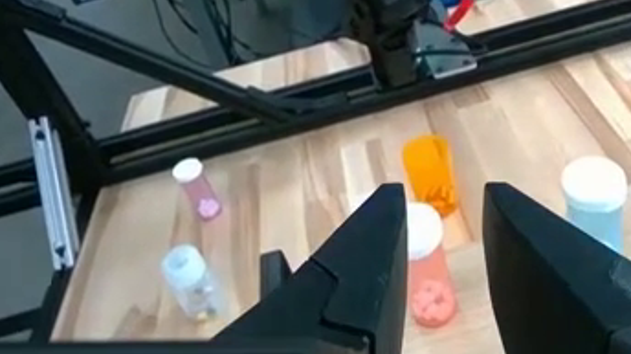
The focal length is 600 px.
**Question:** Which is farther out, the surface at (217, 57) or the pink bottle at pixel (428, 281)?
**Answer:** I think the surface at (217, 57).

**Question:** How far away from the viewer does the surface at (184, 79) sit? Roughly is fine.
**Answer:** The depth is 25 inches.

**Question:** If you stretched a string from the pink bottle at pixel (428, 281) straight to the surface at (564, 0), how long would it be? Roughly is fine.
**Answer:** 23 inches or so.

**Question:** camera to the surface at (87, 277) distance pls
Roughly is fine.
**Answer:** Approximately 24 inches.

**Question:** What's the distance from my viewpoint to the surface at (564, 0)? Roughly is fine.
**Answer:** It's 28 inches away.

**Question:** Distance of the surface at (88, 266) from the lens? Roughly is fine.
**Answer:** Maybe 25 inches.

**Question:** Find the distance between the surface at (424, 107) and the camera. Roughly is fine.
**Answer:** Around 26 inches.

